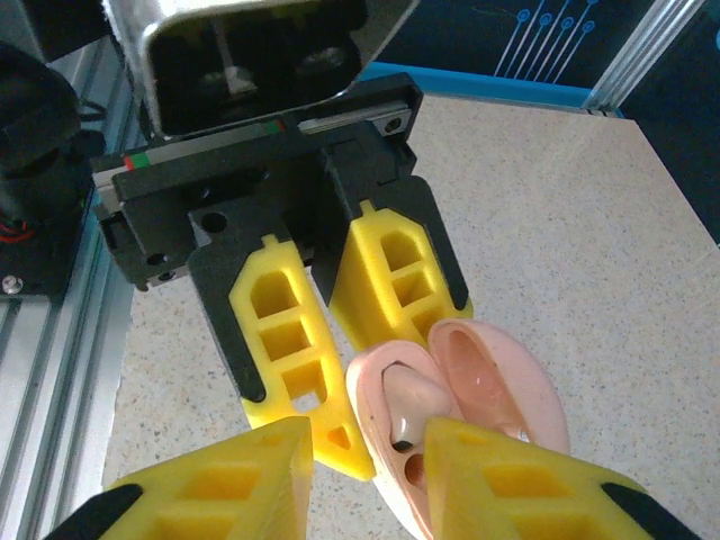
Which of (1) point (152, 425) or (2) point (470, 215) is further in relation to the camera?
(2) point (470, 215)

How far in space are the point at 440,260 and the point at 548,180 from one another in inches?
20.82

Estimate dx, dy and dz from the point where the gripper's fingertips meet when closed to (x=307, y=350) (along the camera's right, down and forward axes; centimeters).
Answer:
(-1.4, -1.6, 1.3)

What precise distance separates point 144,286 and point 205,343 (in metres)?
0.238

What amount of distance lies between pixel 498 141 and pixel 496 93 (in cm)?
15.9

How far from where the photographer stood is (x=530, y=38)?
669 millimetres

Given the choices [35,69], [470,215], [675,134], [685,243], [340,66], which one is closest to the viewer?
[340,66]

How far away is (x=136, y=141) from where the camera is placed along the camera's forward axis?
476 millimetres

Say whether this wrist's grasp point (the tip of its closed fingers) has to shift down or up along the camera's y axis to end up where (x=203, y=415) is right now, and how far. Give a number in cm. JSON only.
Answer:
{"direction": "down", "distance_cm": 7.4}

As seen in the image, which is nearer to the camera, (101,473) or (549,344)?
(101,473)

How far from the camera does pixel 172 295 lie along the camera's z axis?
386 mm

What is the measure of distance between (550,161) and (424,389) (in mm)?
598

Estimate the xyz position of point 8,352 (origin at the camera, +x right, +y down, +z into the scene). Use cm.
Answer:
(-27.1, 6.0, 33.4)

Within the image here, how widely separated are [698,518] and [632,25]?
2.211ft

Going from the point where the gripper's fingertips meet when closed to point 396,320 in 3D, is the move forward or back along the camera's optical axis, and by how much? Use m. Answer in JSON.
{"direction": "forward", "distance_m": 0.021}

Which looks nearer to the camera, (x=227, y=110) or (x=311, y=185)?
(x=227, y=110)

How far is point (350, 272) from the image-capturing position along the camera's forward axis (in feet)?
0.417

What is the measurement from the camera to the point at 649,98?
2.291 ft

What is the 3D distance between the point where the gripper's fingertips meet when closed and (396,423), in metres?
0.007

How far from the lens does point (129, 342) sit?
1.167 feet

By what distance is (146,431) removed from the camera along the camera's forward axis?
323 millimetres

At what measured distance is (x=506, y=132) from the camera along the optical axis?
622mm

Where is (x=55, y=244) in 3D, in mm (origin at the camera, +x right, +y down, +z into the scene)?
(-264, -26, 377)

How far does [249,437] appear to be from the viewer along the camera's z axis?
7.9 centimetres

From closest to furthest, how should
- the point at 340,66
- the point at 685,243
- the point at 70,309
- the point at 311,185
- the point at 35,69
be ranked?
1. the point at 340,66
2. the point at 311,185
3. the point at 35,69
4. the point at 70,309
5. the point at 685,243

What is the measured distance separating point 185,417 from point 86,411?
72 millimetres

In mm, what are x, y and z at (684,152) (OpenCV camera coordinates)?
(472, -179, 637)
